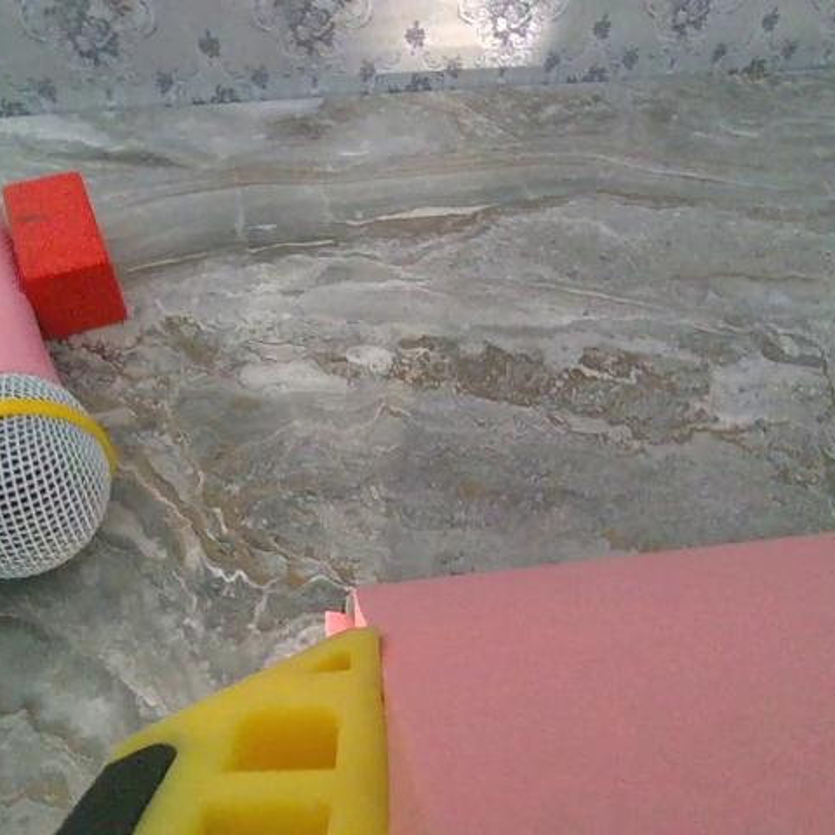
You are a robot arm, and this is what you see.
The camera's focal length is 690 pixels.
Operator: Once the photo is flipped left to right, which side of the frame holds the microphone, left or right?
Robot: Right.
Operator: After the wrist spins the camera 180 degrees about its viewing axis, where does the microphone appear, right or left?
Robot: Right.
Operator: Pushing the red block at (x=66, y=273) from its left side in the image, would it travel toward the edge or the middle of the photo?
Robot: The middle.
Operator: In the picture, is moving to the red block at (x=66, y=273) from the centre a move towards or away from the left edge?
Robot: Towards.
